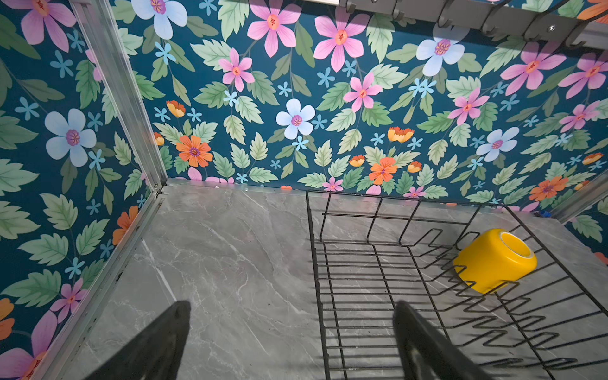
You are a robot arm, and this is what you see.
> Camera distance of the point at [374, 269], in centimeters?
In camera coordinates, the point at [374, 269] has a depth of 44.8cm.
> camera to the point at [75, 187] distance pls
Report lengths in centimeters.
The distance from the camera to the point at [75, 187] is 37.0cm.
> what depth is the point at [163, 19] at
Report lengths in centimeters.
Seen from the camera, the point at [163, 19] lies at a depth of 36.9cm.
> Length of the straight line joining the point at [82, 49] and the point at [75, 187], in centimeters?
Between the point at [82, 49] and the point at [75, 187], the distance is 21.9cm.
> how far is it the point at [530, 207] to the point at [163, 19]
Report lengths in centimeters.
Going straight from the point at [530, 207] to the point at [163, 19] covers 105.3cm.
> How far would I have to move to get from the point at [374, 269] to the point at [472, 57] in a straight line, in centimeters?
From the point at [374, 269] to the point at [472, 57] it is 43.1cm.
